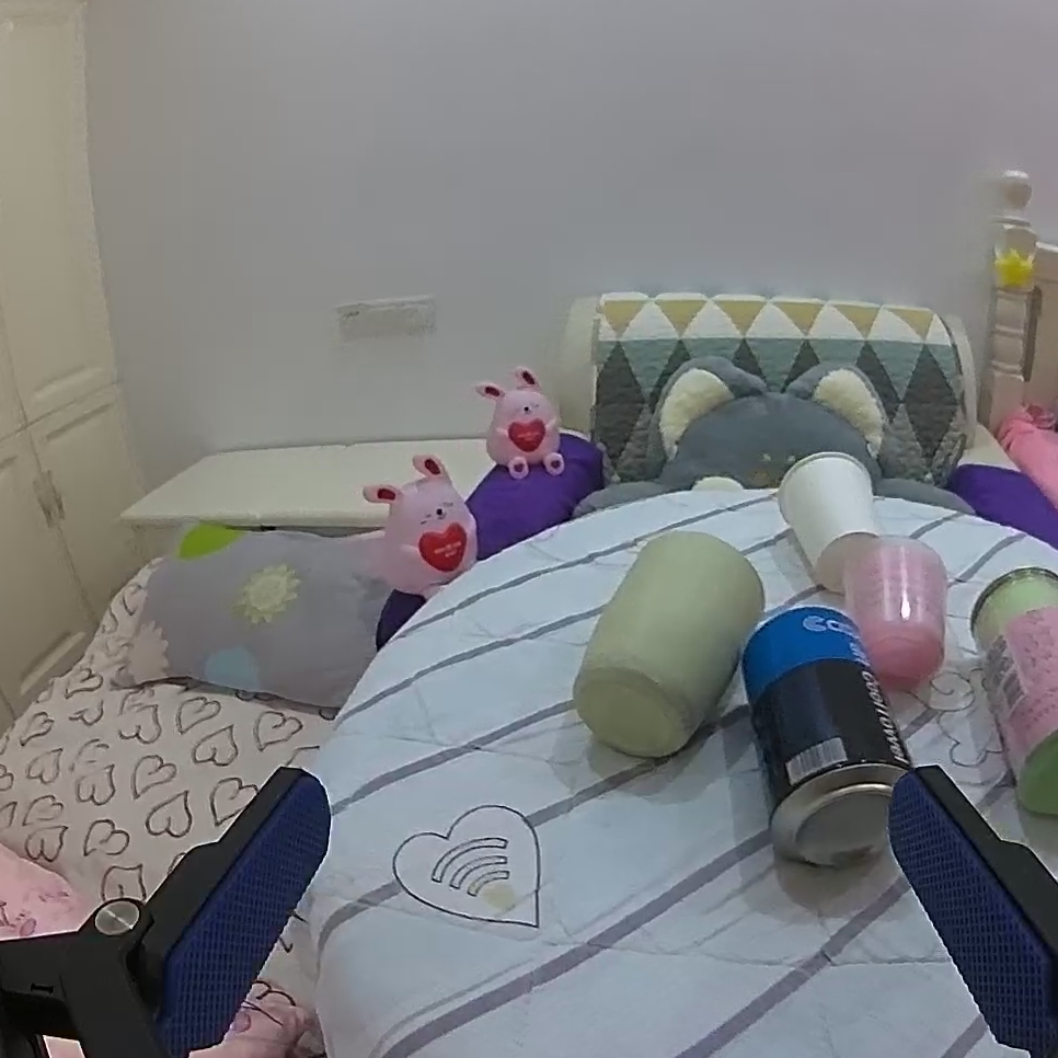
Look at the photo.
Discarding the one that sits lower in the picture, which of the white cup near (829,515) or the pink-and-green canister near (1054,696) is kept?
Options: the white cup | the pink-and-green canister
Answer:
the white cup
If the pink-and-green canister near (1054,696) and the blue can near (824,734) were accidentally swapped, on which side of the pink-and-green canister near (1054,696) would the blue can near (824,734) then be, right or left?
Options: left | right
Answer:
right
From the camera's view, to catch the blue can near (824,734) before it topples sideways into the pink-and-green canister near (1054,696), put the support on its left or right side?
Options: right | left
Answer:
right
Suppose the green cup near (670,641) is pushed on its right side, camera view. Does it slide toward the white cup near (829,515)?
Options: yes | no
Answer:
no
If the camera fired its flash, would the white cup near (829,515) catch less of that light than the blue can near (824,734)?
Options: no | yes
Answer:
yes
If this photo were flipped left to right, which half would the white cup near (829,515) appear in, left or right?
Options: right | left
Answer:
left
